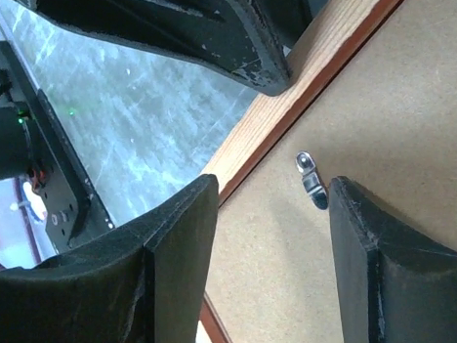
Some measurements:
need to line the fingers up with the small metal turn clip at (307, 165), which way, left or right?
Pretty sure it's right.
